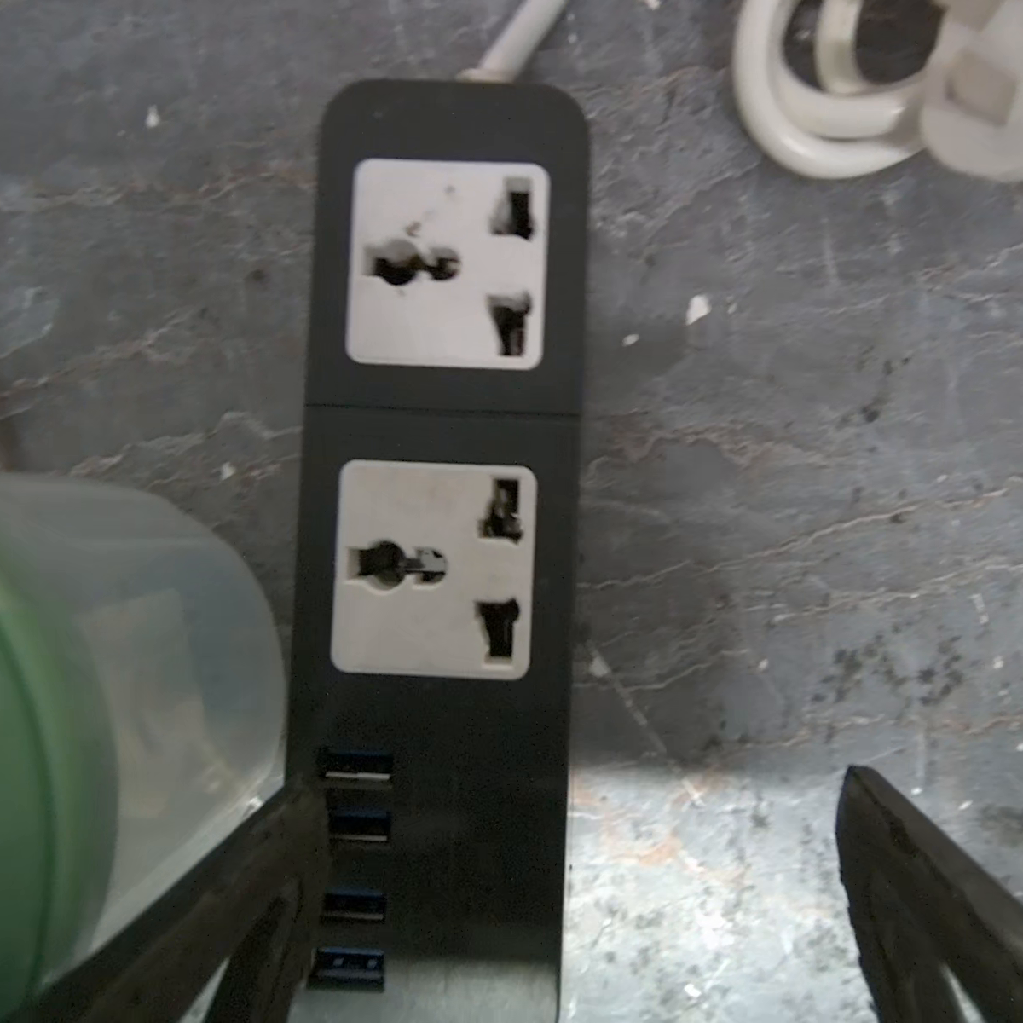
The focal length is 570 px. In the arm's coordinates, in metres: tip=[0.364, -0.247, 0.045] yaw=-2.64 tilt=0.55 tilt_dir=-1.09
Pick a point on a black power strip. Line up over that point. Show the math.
Black power strip: pixel (433, 754)
Going straight down, the gripper lands at: (582, 808)
Gap right in the picture ≈ -0.025 m
Gap up in the picture ≈ 0.008 m
Picture right, in the arm's axes = (cos(yaw), sin(yaw)) = (cos(-2.64), sin(-2.64)) = (-0.877, -0.481)
Picture up, in the arm's axes = (-sin(yaw), cos(yaw)) = (0.481, -0.877)
Move = gap right × picture right + gap up × picture up = -0.025 × (-0.877, -0.481) + 0.008 × (0.481, -0.877) = (0.026, 0.005) m
Target = tip + move = (0.364, -0.247) + (0.026, 0.005) = (0.390, -0.242) m
Length of the move = √(0.026² + 0.005²) = 0.026 m
Lined up already (within 0.02 m)? 0.026 ≥ 0.02, so no
